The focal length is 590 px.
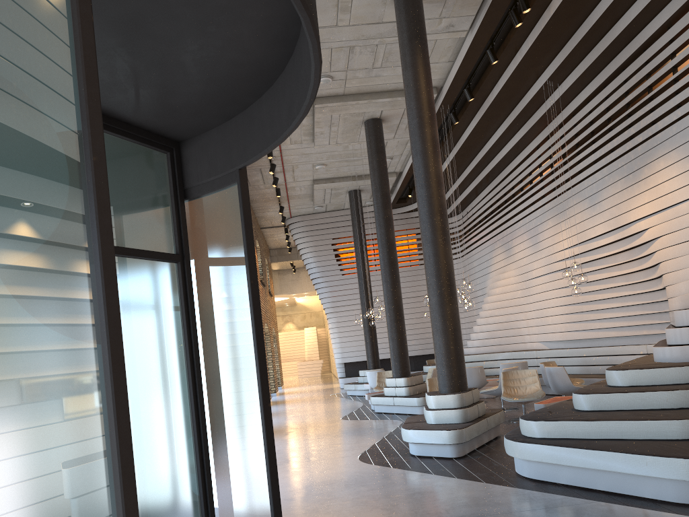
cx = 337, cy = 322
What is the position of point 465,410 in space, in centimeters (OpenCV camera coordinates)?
(156, 108, 723)

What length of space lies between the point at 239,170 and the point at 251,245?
1.35 ft

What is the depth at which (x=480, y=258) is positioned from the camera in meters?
17.2

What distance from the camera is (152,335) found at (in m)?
3.17

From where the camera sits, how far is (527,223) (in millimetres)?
13380

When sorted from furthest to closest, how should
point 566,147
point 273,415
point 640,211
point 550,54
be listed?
point 273,415 → point 566,147 → point 550,54 → point 640,211

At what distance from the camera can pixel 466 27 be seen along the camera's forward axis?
8.91 m

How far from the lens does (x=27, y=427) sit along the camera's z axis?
87cm

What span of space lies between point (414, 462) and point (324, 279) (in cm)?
1415

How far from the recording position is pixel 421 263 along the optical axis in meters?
20.1

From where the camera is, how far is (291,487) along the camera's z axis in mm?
6323

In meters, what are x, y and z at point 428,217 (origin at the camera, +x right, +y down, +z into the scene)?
(1.16, -1.34, 7.58)

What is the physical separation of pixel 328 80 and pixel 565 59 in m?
3.90

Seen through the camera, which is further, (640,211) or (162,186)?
(640,211)

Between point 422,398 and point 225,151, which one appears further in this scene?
point 422,398

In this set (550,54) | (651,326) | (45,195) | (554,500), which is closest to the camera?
(45,195)

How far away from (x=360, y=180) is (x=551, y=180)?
599 cm

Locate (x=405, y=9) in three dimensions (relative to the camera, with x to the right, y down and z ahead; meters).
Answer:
(0.88, -4.07, 7.70)

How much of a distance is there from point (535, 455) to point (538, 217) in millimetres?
8500

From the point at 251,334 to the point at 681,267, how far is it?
23.1ft

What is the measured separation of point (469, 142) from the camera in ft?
44.4

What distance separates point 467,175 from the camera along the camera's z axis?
1565 centimetres

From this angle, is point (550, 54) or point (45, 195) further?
point (550, 54)
